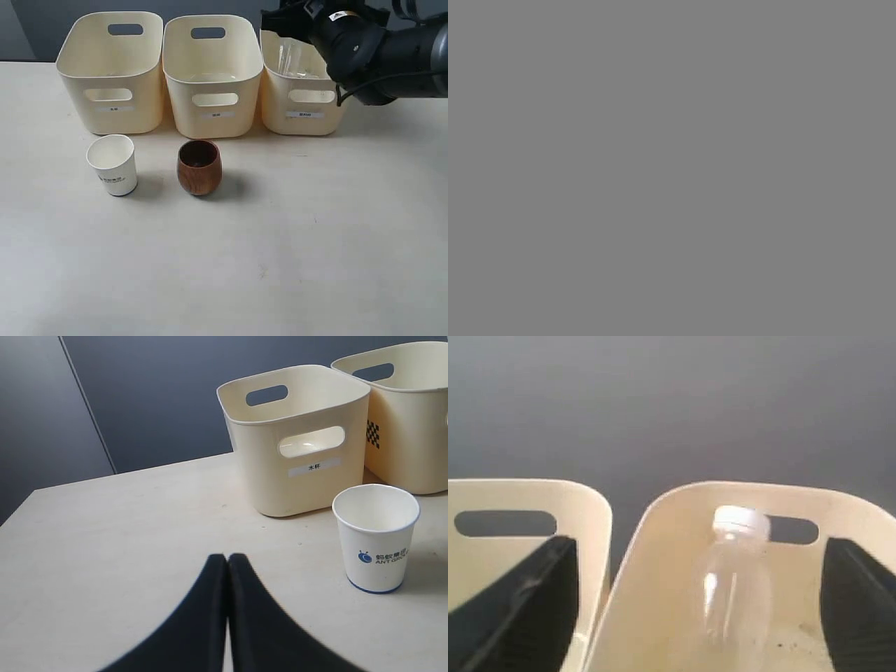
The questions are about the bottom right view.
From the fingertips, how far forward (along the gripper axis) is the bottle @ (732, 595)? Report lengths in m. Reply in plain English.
The remaining forward travel before the fingers are even with the bottle @ (732, 595) is 0.238 meters.

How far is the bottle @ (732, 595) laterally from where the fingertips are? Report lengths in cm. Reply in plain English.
For the fingers to line up with the bottle @ (732, 595), the hand should shift 2.6 centimeters right.

